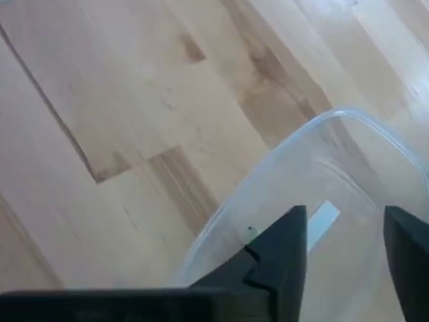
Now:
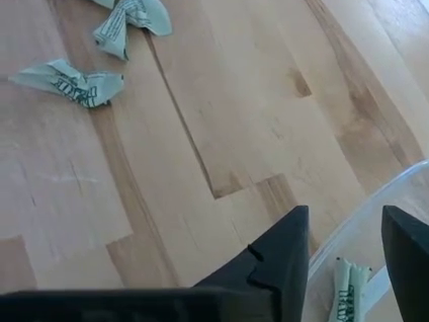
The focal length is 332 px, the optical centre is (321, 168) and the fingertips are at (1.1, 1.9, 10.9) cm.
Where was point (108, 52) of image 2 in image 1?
out of view
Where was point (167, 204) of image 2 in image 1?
[35, 196]
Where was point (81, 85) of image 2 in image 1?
out of view
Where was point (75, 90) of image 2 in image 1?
out of view
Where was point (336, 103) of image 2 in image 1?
[235, 67]
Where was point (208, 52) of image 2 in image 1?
[72, 19]
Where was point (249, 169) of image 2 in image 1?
[138, 146]
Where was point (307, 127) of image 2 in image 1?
[203, 94]
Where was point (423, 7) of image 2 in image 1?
out of view
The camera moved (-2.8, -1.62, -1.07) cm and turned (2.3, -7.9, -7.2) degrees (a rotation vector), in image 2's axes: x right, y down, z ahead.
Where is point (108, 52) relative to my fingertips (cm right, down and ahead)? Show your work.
Same point in image 1: out of view, so can't triangulate
Estimated depth ≈ 19.2 cm
Right of the camera ≈ -12.5 cm
Down from the camera ≈ -6.8 cm
From the fingertips = (right, down, depth) − fingertips = (-12.5, -6.8, 19.2) − (1.1, 1.9, 10.9) = (-13.6, -8.7, 8.3) cm
Between the fingers? no
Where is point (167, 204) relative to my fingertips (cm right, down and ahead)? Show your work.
Same point in image 1: (35, 196)
Lens distortion: small
Corrected for the turn = (35, 196) rotated by (-2.3, 7.9, 7.2) degrees = (104, 176)
Shift in x = 104 − 167 = -63 px
Pixels from centre = 104 − 321 = -217 px
Depth = (focal length × move right − pixels from centre × move ahead) ÷ shift = (332 × (-2.8) − (-217) × (-1.07)) ÷ (-63) = (-929.6 − 232.19) ÷ (-63) = -1161.79 ÷ (-63) = 18.4 cm
Right of the camera = (x − centre x) × depth ÷ focal length = (167 − 321) × 18.4 ÷ 332 = -8.5 cm
Down from the camera = (y − centre y) × depth ÷ focal length = (204 − 168) × 18.4 ÷ 332 = 2.0 cm
From the fingertips = (right, down, depth) − fingertips = (-8.5, 2.0, 18.4) − (1.1, 1.9, 10.9) = (-9.6, 0.1, 7.5) cm
Between the fingers? no
